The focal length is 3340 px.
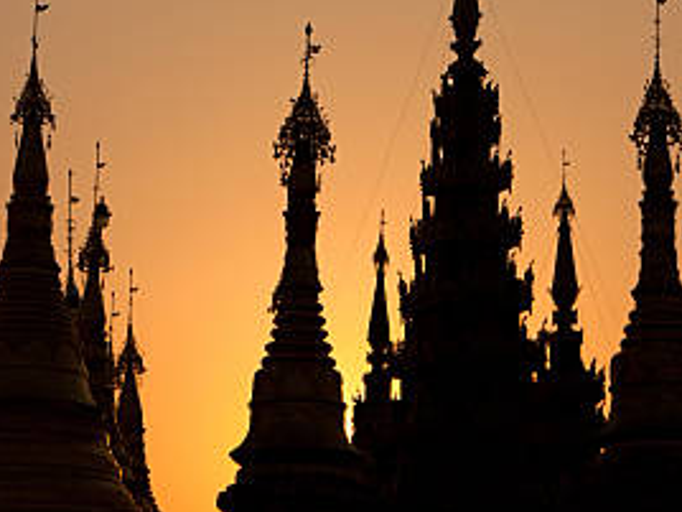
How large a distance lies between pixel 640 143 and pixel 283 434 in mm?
8158

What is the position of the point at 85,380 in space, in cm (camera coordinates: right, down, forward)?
(-502, 245, 6573)

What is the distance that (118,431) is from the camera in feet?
254

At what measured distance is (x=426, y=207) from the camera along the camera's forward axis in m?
69.4

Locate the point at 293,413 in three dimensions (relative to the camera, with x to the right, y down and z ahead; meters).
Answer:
(-0.75, 2.52, 53.49)

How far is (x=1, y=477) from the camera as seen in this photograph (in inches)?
2487

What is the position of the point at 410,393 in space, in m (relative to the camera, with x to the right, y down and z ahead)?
(1.37, 2.70, 65.60)

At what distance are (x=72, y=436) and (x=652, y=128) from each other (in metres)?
14.4

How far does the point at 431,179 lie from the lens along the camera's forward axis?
6915cm

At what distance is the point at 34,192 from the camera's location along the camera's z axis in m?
66.8

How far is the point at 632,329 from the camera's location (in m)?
54.7

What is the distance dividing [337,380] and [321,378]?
0.35 m

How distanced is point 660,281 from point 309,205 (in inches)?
234

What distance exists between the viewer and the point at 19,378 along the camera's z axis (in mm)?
64432

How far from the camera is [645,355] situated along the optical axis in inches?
2129

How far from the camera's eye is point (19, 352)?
64801mm

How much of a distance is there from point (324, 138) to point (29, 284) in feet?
39.0

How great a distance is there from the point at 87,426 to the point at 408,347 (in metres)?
6.77
